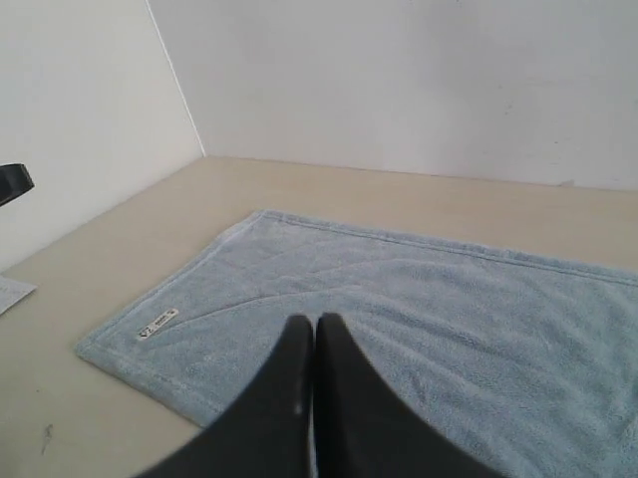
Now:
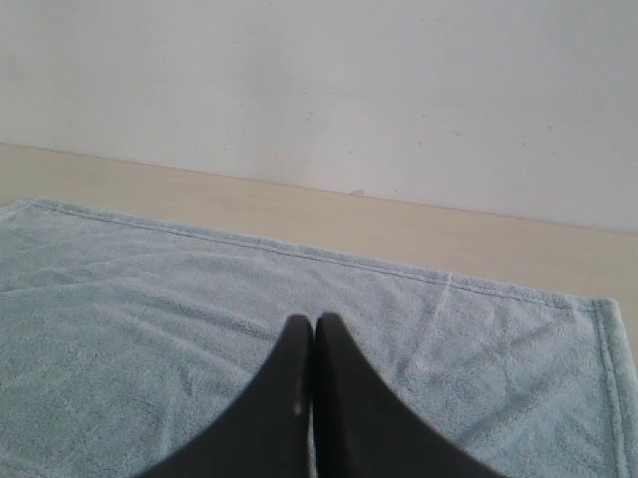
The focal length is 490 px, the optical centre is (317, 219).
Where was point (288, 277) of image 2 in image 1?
[500, 285]
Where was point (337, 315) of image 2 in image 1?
[559, 329]
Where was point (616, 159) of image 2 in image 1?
out of view
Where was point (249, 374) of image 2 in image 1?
[476, 387]
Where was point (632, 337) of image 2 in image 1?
out of view
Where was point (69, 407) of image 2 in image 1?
hidden
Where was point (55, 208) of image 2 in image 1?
[281, 219]
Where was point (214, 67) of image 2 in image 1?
[406, 74]
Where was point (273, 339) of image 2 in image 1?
[494, 352]
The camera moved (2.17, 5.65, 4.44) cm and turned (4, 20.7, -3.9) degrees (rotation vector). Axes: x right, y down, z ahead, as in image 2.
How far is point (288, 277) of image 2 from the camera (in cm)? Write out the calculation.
Same point in image 1: (500, 285)
Lens distortion: small
Without the rotation = (500, 285) rotated by (-4, -20.7, 3.9) degrees = (310, 321)
Shift in y = 321 - 277 = 44 px
Pixels from centre = 321 - 219 = 102 px
Depth = (focal length × move down - pixels from centre × move ahead) / shift = (490 × 5.65 - 102 × 4.44) / 44 = (2768.5 - 452.88) / 44 = 2315.62 / 44 = 52.6 cm
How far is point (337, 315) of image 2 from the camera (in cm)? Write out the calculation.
Same point in image 1: (559, 329)
Lens distortion: small
Without the rotation = (559, 329) rotated by (-4, -20.7, 3.9) degrees = (359, 362)
Shift in y = 362 - 315 = 47 px
Pixels from centre = 362 - 219 = 143 px
Depth = (focal length × move down - pixels from centre × move ahead) / shift = (490 × 5.65 - 143 × 4.44) / 47 = (2768.5 - 634.92) / 47 = 2133.58 / 47 = 45.4 cm
